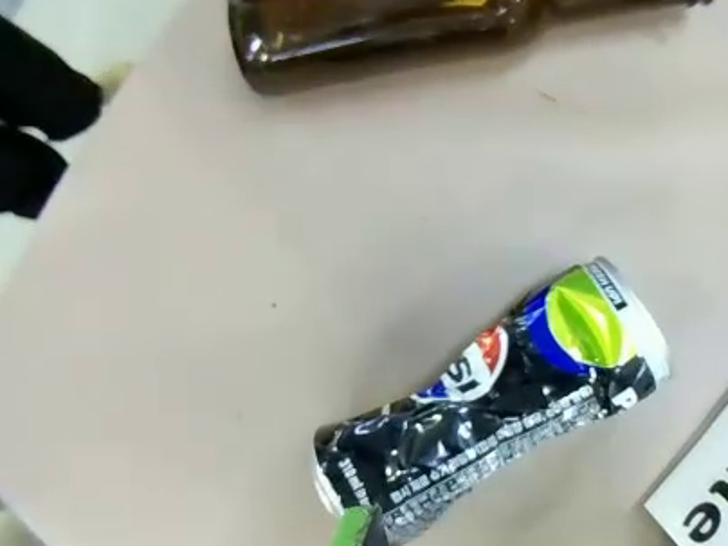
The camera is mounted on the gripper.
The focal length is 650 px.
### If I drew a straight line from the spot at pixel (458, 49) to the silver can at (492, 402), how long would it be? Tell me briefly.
~13.3 cm

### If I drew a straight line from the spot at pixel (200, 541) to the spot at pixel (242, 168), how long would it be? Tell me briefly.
~17.1 cm

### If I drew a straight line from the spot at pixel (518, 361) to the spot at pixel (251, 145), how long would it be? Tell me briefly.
~14.8 cm

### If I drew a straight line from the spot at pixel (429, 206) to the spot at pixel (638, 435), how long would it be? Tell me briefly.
~13.2 cm

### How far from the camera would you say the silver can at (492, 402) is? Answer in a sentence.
It's about 21.5 cm away.

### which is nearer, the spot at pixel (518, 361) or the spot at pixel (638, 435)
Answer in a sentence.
The spot at pixel (518, 361) is closer to the camera.

